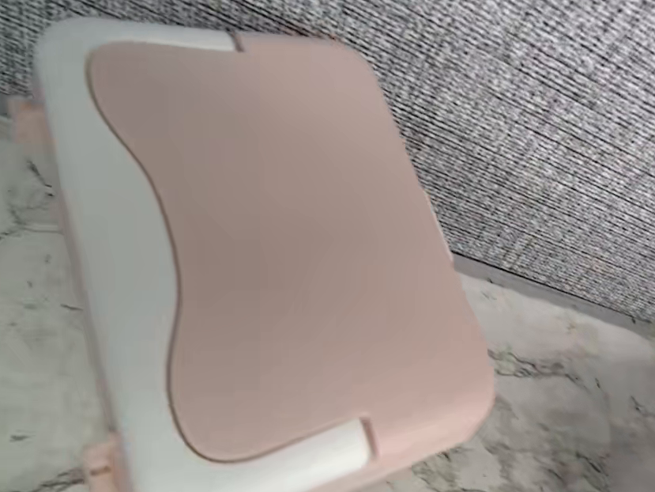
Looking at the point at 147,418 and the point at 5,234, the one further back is the point at 5,234.
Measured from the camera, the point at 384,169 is 0.27 m away.
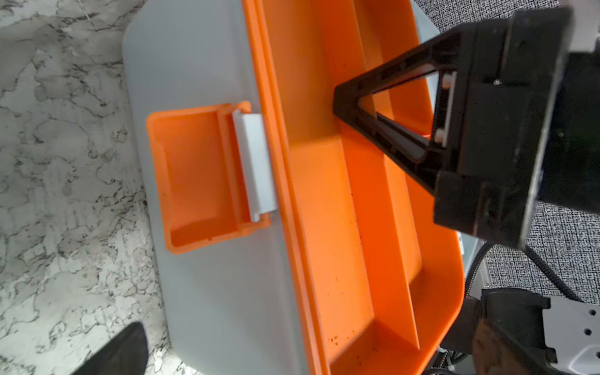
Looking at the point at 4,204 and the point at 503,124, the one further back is the point at 4,204.
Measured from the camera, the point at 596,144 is 0.09 m away.
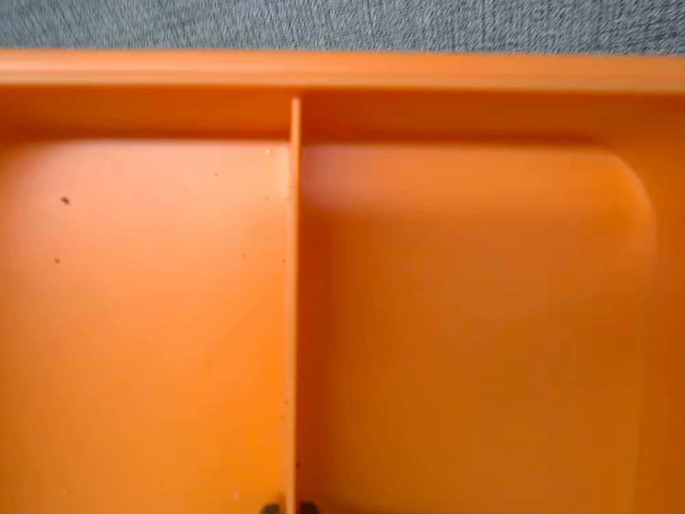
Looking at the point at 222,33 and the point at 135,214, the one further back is the point at 222,33.
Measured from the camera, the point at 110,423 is 0.10 m away.
